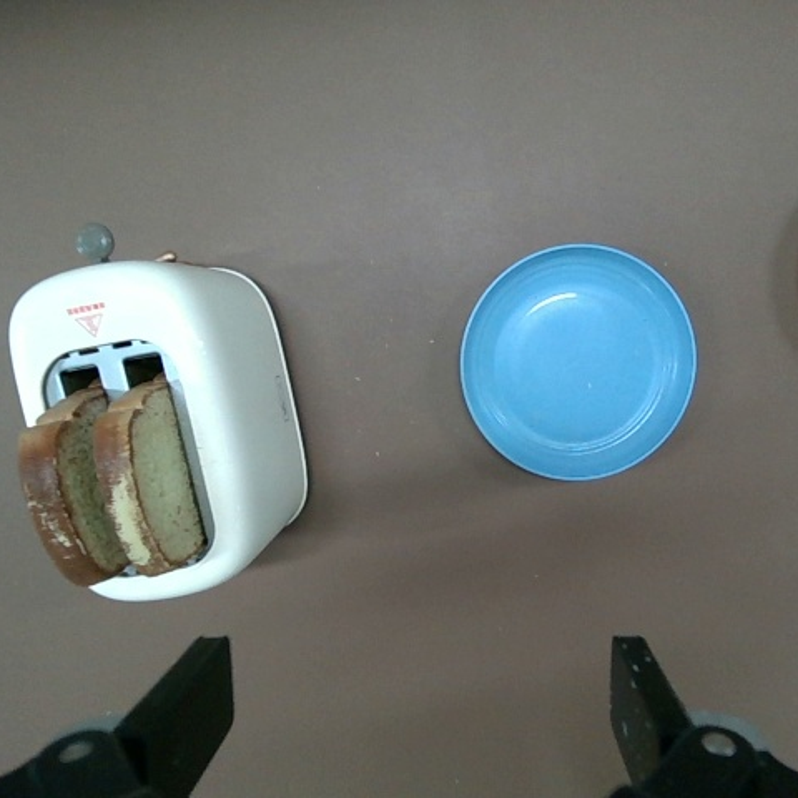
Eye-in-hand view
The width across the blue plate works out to 8 in.
